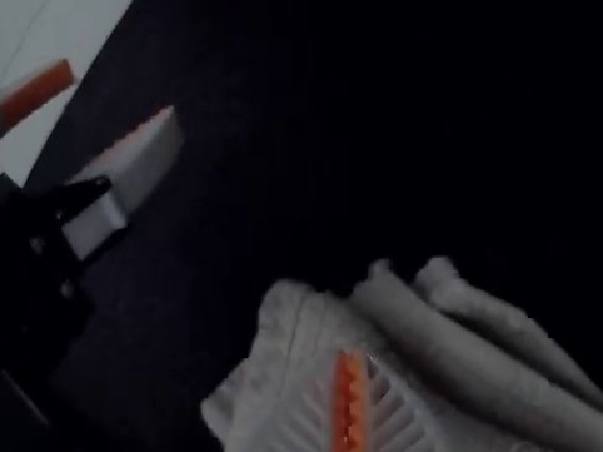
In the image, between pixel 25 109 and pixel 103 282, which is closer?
pixel 25 109

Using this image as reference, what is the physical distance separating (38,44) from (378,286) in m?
0.43

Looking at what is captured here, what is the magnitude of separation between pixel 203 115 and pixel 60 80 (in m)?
0.09

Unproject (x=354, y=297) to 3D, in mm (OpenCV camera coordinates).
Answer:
(18, 24, 238)

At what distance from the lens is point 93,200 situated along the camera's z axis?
200 millimetres

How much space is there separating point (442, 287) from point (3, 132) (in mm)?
194

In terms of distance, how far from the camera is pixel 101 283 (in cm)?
37.6

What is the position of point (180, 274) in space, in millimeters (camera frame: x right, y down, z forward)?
(-59, 24, 336)

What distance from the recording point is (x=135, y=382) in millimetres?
339

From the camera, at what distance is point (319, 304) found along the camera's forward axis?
0.23 meters

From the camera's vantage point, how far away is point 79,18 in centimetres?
49.5

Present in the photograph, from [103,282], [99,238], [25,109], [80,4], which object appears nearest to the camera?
[99,238]

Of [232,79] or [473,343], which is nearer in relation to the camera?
[473,343]

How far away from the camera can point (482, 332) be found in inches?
8.43

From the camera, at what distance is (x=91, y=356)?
0.37 m

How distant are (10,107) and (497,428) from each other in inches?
9.04

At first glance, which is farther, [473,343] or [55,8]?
[55,8]

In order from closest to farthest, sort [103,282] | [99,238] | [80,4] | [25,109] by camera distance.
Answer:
[99,238], [25,109], [103,282], [80,4]

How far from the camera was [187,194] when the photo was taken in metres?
0.35

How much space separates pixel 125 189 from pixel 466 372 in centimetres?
12.0

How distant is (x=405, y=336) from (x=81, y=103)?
1.033 ft

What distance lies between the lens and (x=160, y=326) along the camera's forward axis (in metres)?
0.34

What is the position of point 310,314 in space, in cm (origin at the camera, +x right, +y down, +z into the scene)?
(0.3, 2.9, 22.4)
